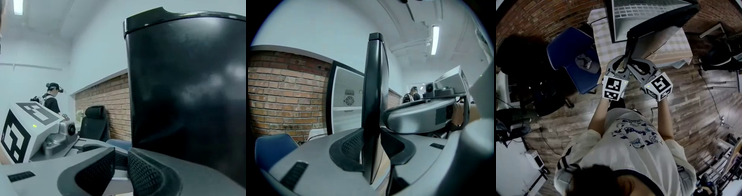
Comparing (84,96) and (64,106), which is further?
(64,106)

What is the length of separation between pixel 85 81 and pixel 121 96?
2.583ft

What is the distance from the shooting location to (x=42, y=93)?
1935mm

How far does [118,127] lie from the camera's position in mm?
1064

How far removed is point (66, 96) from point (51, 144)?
8.572 feet

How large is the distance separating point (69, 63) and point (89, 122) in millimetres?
2121

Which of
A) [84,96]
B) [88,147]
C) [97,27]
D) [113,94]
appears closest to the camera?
[88,147]

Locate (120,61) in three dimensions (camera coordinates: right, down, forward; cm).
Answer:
(-2.0, -36.4, 88.9)

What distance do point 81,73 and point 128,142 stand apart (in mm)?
1484

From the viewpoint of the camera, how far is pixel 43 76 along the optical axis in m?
1.966

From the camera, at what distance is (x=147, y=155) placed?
3.10 inches

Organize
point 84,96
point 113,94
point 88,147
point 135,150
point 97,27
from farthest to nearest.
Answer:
point 84,96
point 97,27
point 113,94
point 88,147
point 135,150

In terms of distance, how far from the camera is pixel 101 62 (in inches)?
44.77

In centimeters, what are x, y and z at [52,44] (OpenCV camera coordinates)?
(-207.1, -161.4, 211.6)

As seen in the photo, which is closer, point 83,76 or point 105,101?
point 105,101

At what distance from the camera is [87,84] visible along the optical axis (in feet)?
4.605

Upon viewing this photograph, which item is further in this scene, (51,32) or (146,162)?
(51,32)

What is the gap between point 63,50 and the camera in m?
2.325

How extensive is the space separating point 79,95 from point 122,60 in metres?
1.602

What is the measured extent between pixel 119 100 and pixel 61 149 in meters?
0.980

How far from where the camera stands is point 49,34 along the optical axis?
2046 millimetres

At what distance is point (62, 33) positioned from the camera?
2151mm

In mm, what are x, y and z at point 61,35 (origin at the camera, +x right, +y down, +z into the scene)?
(-1883, -1967, 2234)
